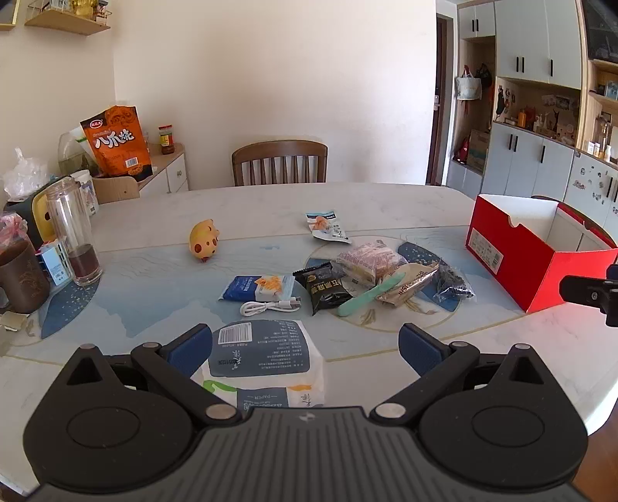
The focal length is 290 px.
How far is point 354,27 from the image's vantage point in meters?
1.06

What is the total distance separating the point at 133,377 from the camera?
79 mm

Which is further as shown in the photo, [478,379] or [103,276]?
[103,276]

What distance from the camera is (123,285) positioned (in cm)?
40.2

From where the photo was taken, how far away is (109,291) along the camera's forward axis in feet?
1.27

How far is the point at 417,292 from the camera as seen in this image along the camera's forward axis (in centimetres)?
39.7

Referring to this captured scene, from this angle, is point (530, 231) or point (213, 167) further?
point (213, 167)

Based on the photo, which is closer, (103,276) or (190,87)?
(103,276)

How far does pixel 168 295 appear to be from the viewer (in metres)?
0.39

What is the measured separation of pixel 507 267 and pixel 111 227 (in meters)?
0.83

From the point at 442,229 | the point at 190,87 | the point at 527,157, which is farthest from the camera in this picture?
the point at 527,157

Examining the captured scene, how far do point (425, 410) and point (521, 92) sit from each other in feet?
10.59

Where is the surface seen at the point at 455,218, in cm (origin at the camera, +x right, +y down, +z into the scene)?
(36.3, -9.5, 63.4)

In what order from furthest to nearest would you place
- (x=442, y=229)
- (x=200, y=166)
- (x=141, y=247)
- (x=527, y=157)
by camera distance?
(x=527, y=157), (x=200, y=166), (x=442, y=229), (x=141, y=247)

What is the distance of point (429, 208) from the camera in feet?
2.21

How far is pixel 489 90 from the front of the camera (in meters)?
2.24

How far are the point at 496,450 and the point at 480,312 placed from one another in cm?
38.2

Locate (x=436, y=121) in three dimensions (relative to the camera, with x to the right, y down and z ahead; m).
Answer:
(1.526, -1.590, 2.887)

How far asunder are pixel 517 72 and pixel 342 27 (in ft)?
5.92

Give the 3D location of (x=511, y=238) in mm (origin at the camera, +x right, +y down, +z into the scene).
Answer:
(327, -30, 376)

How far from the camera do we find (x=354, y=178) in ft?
4.87

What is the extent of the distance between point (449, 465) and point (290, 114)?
56.07 inches

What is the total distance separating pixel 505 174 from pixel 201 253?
269.0 centimetres
